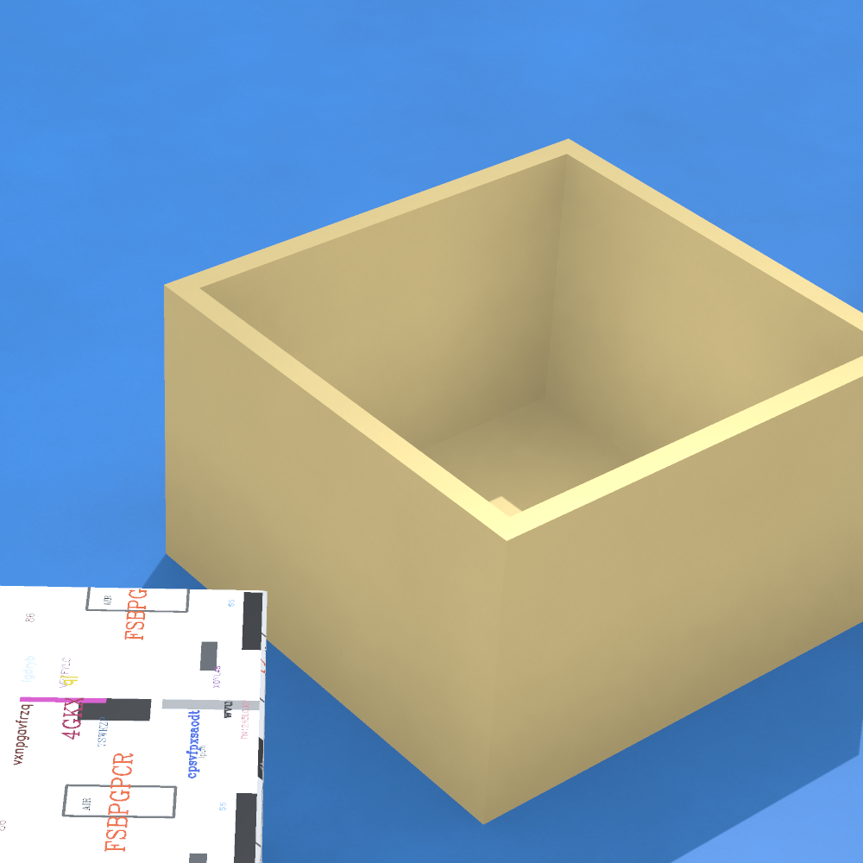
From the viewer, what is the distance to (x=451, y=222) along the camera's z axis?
1.943ft

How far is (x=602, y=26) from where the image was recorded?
81.8cm

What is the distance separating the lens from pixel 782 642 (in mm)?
565

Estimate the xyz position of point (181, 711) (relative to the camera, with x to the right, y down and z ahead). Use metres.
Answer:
(-0.042, 0.047, 0.456)

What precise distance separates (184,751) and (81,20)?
403mm

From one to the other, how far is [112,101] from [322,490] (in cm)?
26.5

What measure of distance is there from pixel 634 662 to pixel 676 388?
0.092 m

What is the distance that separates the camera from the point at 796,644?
56.9 centimetres

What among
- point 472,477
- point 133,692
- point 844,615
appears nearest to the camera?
point 133,692

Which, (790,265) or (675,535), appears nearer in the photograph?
(675,535)

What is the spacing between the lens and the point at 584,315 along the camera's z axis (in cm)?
62.1

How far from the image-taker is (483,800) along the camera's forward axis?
52.1cm

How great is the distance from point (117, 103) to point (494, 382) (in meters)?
0.187

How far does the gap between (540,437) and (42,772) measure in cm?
21.5

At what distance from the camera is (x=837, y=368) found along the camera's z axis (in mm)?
538

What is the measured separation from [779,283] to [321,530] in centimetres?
11.2

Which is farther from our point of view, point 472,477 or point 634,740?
point 472,477

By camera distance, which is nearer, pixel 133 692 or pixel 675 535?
pixel 133 692

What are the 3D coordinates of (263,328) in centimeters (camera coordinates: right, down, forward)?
(-3.5, -2.2, 56.9)

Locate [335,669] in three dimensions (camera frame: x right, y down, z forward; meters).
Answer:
(-0.020, 0.048, 0.549)

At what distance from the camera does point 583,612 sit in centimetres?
51.2

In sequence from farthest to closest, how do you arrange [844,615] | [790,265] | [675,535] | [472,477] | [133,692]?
[790,265]
[472,477]
[844,615]
[675,535]
[133,692]

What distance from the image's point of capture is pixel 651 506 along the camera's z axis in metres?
0.510
